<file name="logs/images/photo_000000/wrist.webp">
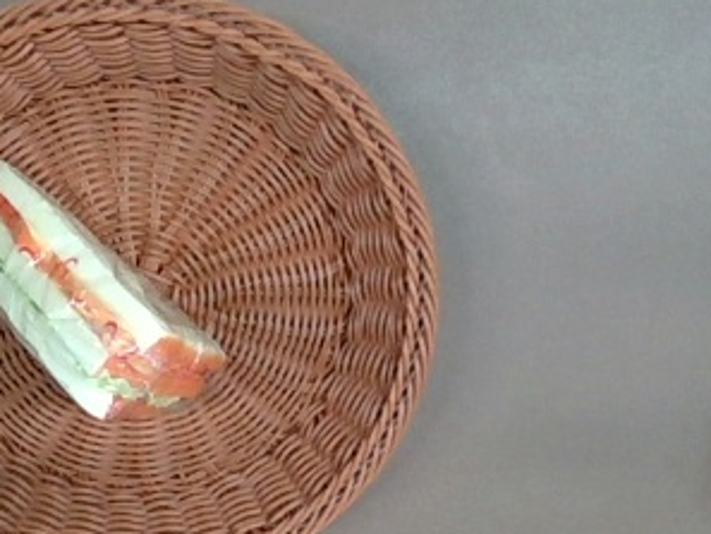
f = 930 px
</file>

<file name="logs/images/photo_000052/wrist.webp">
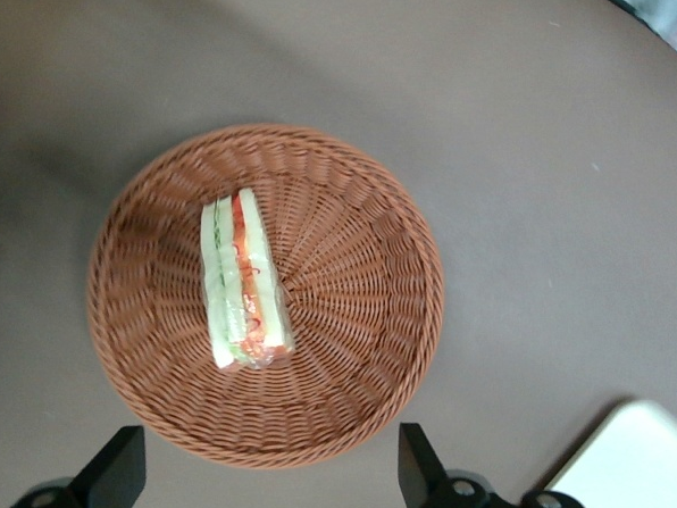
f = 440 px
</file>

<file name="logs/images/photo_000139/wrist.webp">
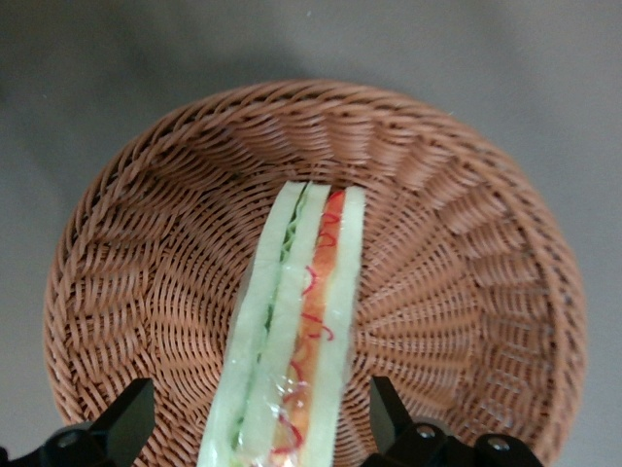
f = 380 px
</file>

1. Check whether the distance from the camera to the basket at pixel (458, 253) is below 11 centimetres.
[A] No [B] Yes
[A] No
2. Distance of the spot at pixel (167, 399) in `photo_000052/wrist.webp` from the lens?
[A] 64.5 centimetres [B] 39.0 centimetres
[B] 39.0 centimetres
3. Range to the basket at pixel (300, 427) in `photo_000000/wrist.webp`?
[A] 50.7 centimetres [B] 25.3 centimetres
[A] 50.7 centimetres
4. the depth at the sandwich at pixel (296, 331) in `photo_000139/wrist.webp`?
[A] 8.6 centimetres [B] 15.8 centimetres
[B] 15.8 centimetres
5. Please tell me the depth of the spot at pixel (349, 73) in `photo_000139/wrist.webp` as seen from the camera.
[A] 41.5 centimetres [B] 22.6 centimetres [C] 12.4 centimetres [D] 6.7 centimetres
[B] 22.6 centimetres
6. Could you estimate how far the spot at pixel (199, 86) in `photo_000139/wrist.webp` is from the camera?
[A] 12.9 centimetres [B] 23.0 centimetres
[B] 23.0 centimetres
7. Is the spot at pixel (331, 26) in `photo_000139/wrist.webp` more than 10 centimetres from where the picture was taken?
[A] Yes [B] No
[A] Yes
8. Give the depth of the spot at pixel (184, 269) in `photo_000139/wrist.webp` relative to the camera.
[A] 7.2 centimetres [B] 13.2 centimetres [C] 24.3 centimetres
[C] 24.3 centimetres
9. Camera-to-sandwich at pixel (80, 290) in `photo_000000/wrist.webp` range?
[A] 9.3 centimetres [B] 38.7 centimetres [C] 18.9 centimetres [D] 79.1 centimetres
[B] 38.7 centimetres
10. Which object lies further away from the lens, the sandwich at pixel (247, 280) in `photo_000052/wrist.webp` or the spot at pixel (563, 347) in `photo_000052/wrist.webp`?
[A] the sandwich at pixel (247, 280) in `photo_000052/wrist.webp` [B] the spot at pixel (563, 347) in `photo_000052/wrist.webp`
[B] the spot at pixel (563, 347) in `photo_000052/wrist.webp`
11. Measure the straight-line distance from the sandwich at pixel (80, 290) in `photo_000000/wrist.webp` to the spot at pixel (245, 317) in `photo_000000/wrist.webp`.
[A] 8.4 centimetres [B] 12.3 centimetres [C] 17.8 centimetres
[B] 12.3 centimetres
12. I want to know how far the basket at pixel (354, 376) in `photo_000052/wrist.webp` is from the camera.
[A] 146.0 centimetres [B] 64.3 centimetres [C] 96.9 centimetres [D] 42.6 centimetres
[D] 42.6 centimetres
